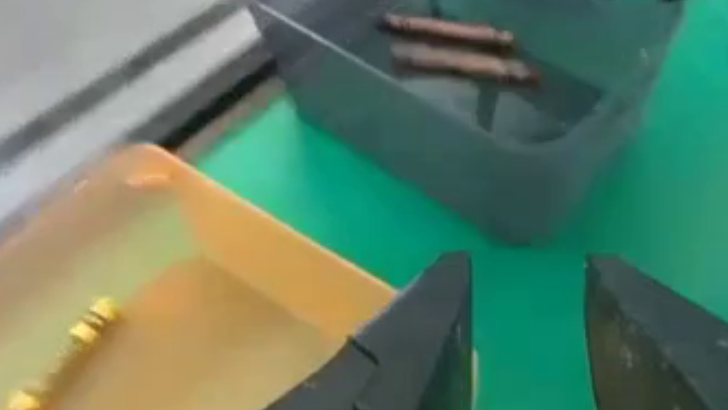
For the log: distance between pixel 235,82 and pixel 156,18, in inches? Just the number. 63
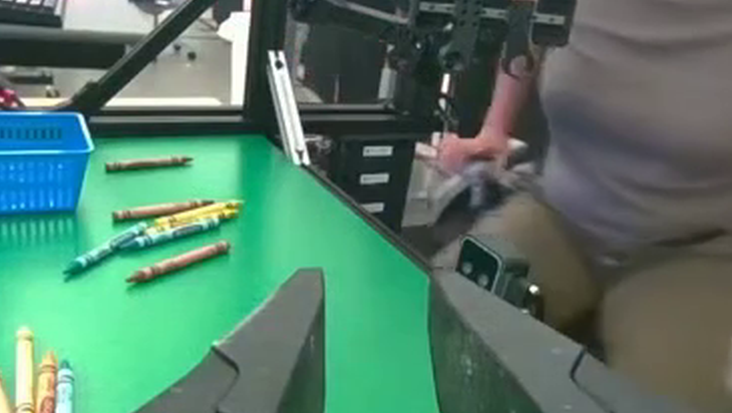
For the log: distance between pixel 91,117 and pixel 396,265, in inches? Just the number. 16
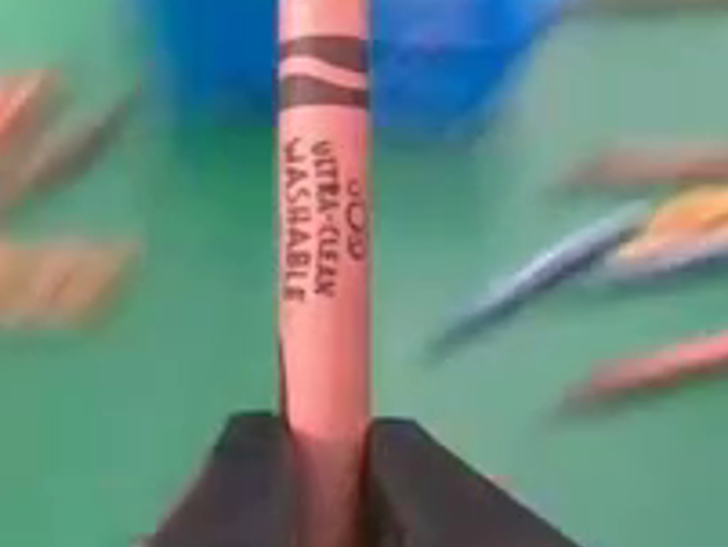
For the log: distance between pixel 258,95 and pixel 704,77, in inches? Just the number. 7
